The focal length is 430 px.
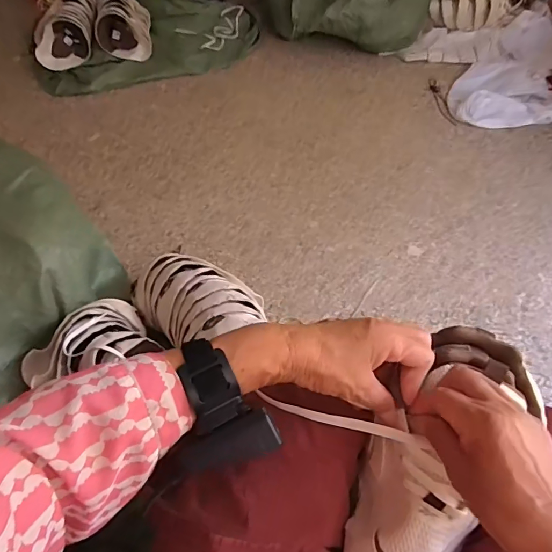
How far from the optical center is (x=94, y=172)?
1.200m

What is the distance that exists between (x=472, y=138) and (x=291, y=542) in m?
1.304

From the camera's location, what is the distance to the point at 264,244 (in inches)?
41.80

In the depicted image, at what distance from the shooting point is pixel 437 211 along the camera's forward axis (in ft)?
3.732

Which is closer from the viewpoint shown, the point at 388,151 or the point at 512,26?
the point at 388,151

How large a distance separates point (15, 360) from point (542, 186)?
52.50 inches

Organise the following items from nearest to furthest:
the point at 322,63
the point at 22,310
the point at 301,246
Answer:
the point at 22,310 → the point at 301,246 → the point at 322,63

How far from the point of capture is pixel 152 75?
1.475m

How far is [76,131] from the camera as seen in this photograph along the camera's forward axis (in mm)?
1292

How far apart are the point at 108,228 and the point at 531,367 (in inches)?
40.32

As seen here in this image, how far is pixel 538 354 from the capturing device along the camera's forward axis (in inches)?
36.21

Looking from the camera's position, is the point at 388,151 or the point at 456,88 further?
the point at 456,88

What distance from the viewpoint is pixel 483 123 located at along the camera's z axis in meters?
1.334

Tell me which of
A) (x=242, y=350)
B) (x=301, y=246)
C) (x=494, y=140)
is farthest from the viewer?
(x=494, y=140)

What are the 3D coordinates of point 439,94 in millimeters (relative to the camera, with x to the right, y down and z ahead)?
(530, -591, 1410)

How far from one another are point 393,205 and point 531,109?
0.587 meters

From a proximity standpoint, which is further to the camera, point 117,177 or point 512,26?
point 512,26

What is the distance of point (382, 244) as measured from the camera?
1066mm

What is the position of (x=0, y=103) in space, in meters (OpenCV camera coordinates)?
(-0.888, -0.556, 1.342)

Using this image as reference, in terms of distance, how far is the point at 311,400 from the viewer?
37.4 cm

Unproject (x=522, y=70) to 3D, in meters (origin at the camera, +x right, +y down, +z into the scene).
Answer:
(0.799, -0.669, 1.421)

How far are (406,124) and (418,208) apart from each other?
35.0cm

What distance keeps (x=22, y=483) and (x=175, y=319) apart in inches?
22.16
